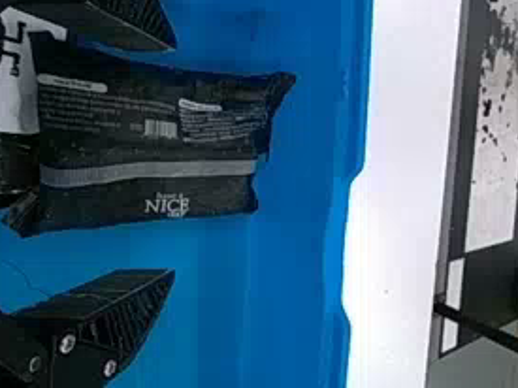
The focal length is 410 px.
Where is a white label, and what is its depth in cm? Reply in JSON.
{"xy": [6, 80], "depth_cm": 15.6}
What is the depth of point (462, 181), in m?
1.716
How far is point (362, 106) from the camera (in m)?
0.216
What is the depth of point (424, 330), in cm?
40.0
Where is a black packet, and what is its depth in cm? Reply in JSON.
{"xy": [155, 130], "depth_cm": 18.1}
